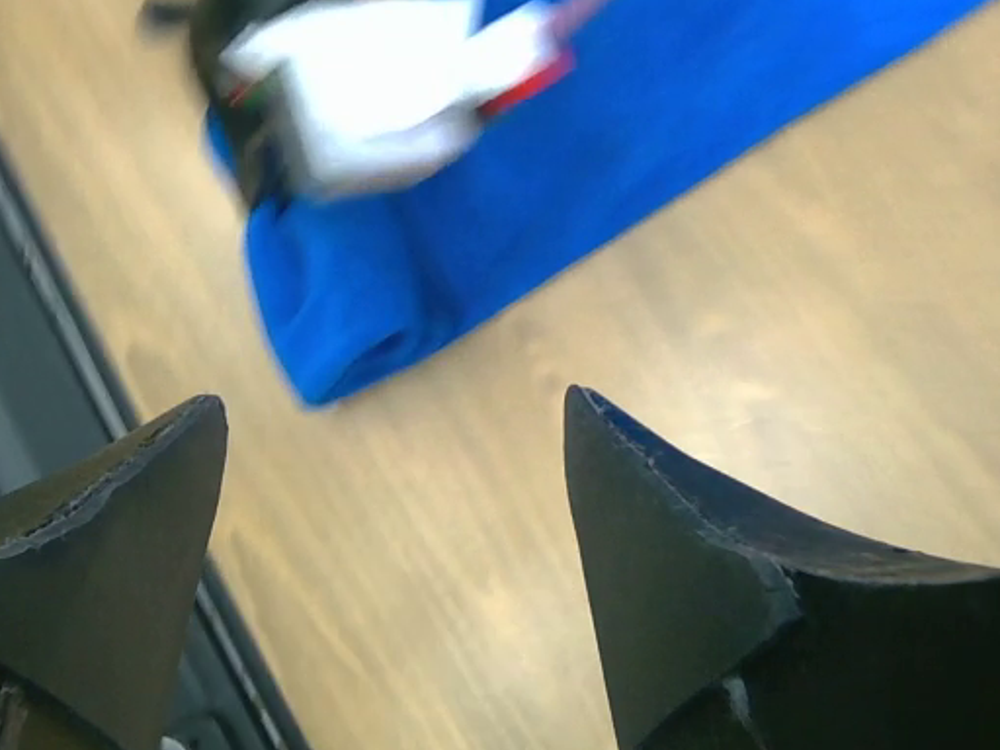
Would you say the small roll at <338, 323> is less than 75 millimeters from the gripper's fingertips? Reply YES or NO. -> NO
